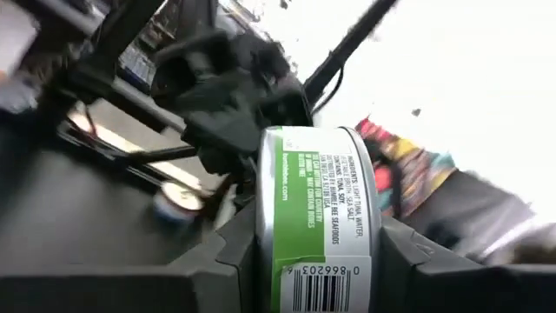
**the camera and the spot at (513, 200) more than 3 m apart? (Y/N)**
N

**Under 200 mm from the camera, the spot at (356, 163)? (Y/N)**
Y

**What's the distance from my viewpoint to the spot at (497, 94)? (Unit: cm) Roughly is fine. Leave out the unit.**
259

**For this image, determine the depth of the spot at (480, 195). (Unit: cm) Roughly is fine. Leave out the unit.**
197

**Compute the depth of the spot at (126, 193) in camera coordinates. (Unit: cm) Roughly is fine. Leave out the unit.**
51

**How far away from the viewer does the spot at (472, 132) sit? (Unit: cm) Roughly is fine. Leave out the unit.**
282

